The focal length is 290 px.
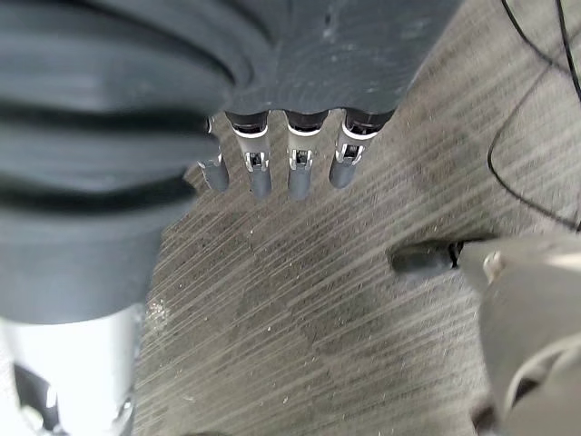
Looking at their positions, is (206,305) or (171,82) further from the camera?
(206,305)

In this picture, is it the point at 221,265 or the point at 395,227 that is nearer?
the point at 395,227

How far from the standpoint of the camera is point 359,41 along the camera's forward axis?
71mm

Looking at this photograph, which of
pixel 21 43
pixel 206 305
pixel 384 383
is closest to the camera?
pixel 21 43

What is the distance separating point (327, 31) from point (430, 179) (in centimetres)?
54.5

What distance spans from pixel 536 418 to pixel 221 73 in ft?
0.80

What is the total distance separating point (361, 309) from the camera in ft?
1.97

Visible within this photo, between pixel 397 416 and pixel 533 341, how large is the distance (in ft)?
1.64

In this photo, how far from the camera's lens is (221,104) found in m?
0.07

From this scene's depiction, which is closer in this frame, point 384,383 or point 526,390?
point 526,390

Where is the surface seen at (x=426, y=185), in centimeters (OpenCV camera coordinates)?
(27.9, -9.0, 53.8)

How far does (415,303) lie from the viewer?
563 millimetres

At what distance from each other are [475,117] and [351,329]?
46.2 centimetres

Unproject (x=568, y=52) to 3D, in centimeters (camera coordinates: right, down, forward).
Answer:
(46.7, -29.2, 44.4)

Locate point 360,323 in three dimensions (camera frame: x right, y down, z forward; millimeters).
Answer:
(176, 190, 605)

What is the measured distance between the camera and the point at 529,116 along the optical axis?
1.546ft

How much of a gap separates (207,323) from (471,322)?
1.927ft

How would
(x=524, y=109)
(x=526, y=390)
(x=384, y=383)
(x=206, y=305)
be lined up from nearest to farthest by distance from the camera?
(x=526, y=390) < (x=524, y=109) < (x=384, y=383) < (x=206, y=305)

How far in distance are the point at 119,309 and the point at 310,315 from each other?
24.25 inches

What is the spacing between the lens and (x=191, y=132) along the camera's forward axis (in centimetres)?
6.2

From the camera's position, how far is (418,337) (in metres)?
0.57

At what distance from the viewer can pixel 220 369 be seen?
2.450ft

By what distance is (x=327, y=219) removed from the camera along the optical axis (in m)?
0.61
